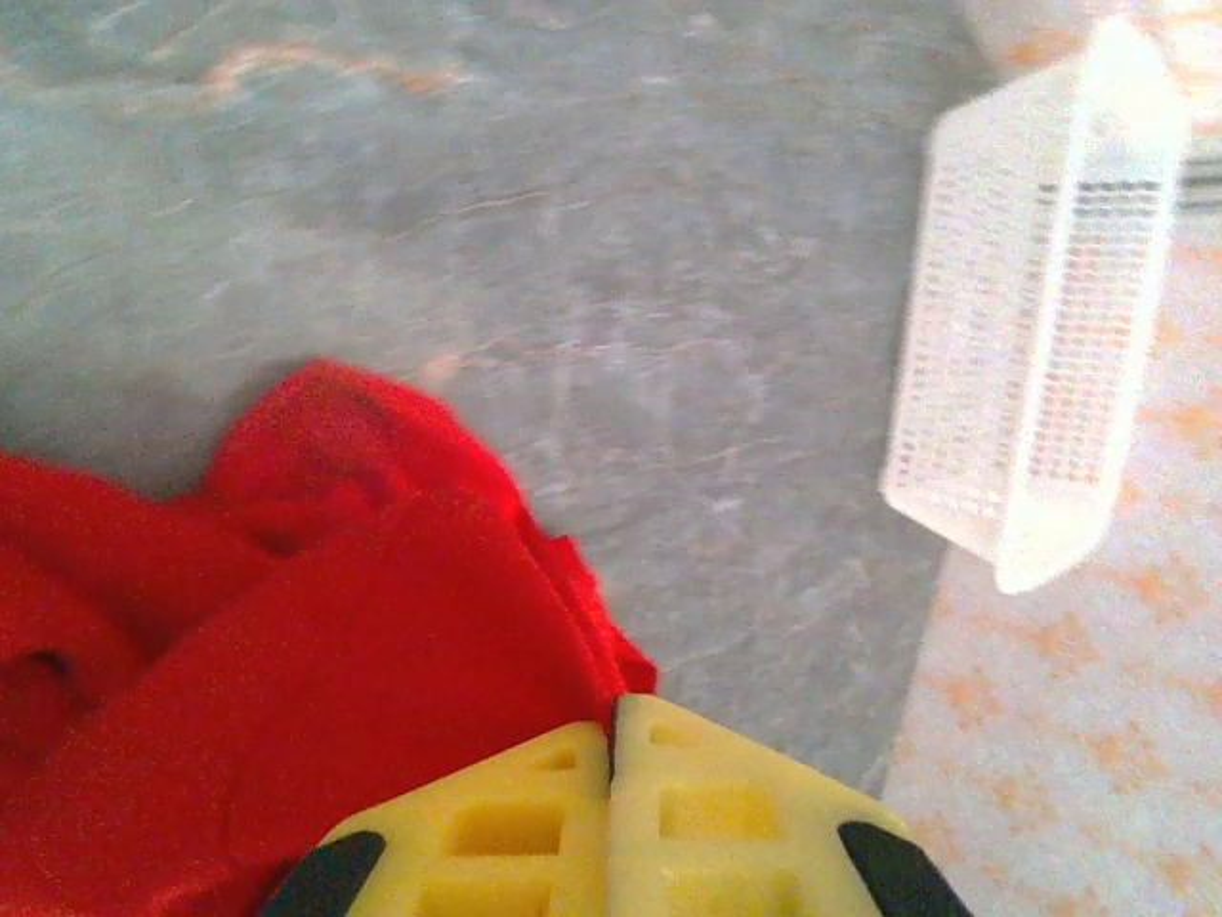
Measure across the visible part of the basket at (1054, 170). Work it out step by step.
Actual size ≈ 30.0 cm
Opposite edges: (983, 559), (1075, 57)
Apparent size = √((1075 - 983)² + (559 - 57)²) = 510 px
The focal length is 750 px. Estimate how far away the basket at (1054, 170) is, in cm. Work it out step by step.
Depth = focal length · actual size / apparent size = 750 · 30.0 / 510 = 44.1 cm
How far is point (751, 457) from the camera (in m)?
0.437
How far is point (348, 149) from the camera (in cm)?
24.6
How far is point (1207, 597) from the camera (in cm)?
59.8
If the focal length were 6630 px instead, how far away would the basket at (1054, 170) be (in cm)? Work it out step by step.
Depth = focal length · actual size / apparent size = 6630 · 30.0 / 510 = 390.0 cm
